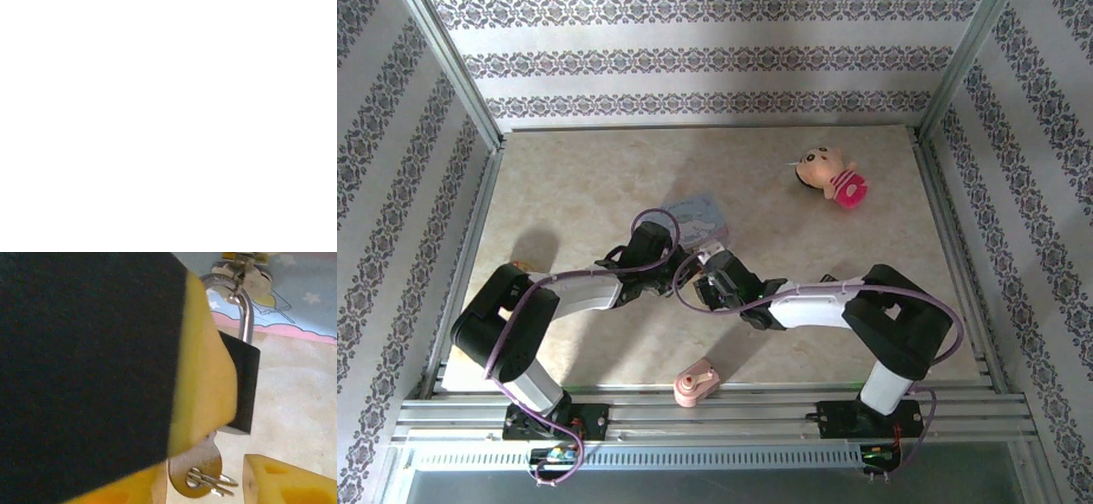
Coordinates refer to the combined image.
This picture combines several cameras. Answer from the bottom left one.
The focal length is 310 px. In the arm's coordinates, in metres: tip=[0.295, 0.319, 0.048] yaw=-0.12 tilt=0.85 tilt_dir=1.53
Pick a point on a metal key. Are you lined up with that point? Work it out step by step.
Metal key: at (187, 477)
Spot straight below the gripper: (205, 469)
Gap right in the image ≈ -0.004 m
Gap up in the image ≈ -0.001 m
Image right, in the arm's axes = (cos(yaw), sin(yaw)) = (cos(-0.12), sin(-0.12)) = (0.993, -0.120)
Image up, in the arm's axes = (-sin(yaw), cos(yaw)) = (0.120, 0.993)
Move = gap right × image right + gap up × image up = -0.004 × (0.993, -0.120) + (-0.001) × (0.120, 0.993) = (-0.004, -0.001) m
Target = tip + move = (0.295, 0.319) + (-0.004, -0.001) = (0.291, 0.318) m
Distance to move = √((-0.004)² + (-0.001)²) = 0.004 m
Lined up (within 0.02 m)? 0.004 < 0.02, so yes
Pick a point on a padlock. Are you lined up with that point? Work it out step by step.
Padlock: at (243, 382)
Spot straight below the gripper: (205, 469)
Gap right in the image ≈ 0.013 m
Gap up in the image ≈ 0.025 m
Image right, in the arm's axes = (cos(yaw), sin(yaw)) = (cos(-0.12), sin(-0.12)) = (0.993, -0.120)
Image up, in the arm's axes = (-sin(yaw), cos(yaw)) = (0.120, 0.993)
Move = gap right × image right + gap up × image up = 0.013 × (0.993, -0.120) + 0.025 × (0.120, 0.993) = (0.016, 0.023) m
Target = tip + move = (0.295, 0.319) + (0.016, 0.023) = (0.311, 0.342) m
Distance to move = √(0.016² + 0.023²) = 0.028 m
Lined up (within 0.02 m)? 0.028 ≥ 0.02, so no
